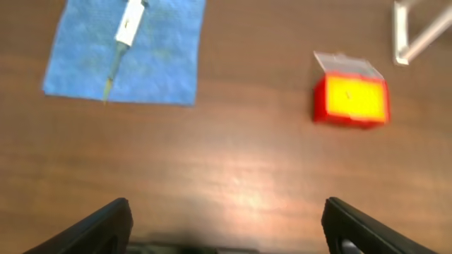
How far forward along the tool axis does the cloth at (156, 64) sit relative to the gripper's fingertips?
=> It's 398 mm.
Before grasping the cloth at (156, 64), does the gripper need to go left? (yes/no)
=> Yes.
